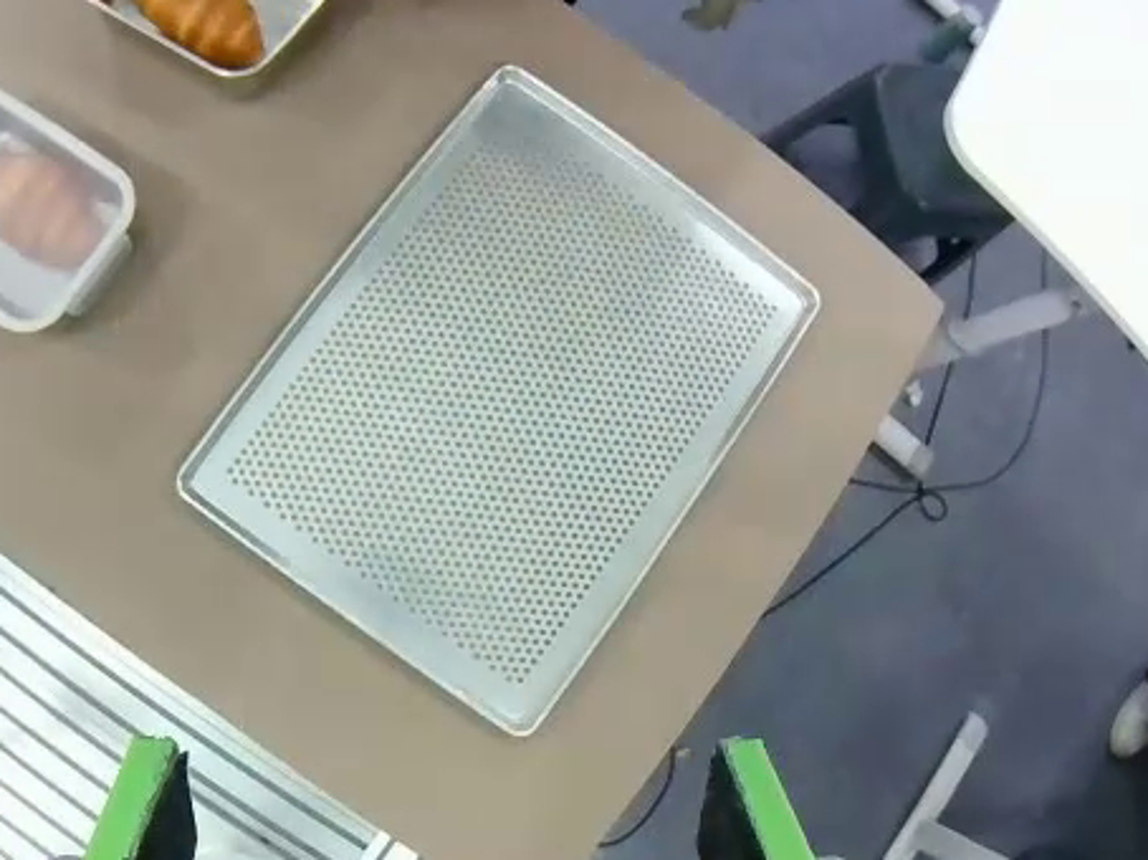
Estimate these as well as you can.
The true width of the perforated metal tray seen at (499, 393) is 30.8 cm.
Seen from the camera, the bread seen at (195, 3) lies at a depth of 59.6 cm.
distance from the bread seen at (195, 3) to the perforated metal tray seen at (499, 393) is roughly 37.4 cm
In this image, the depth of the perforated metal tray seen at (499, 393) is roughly 64.4 cm.
